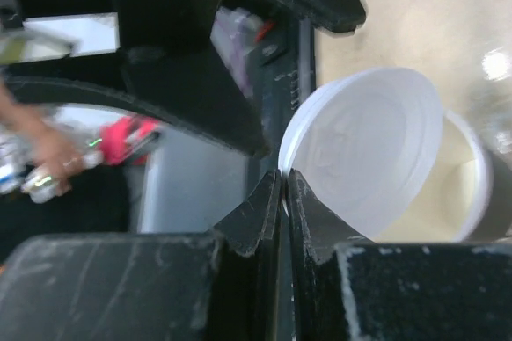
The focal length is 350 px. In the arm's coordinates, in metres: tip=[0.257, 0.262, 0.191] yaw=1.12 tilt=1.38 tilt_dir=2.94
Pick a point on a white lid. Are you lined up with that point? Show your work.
White lid: at (362, 141)
Where the gripper would land if it went straight down: (329, 186)
Offset right in the picture ~ 0.016 m
Offset up in the picture ~ 0.020 m
Picture right, in the arm's axes = (cos(yaw), sin(yaw)) = (cos(1.12), sin(1.12)) = (0.436, 0.900)
Picture up, in the arm's axes = (-sin(yaw), cos(yaw)) = (-0.900, 0.436)
Move = offset right * picture right + offset up * picture up = 0.016 * (0.436, 0.900) + 0.020 * (-0.900, 0.436) = (-0.011, 0.023) m
Goal = tip + move = (0.257, 0.262) + (-0.011, 0.023) = (0.246, 0.285) m
Length of the move = sqrt((-0.011)**2 + 0.023**2) = 0.025 m
Lined up (within 0.02 m)? 0.025 >= 0.02, so no
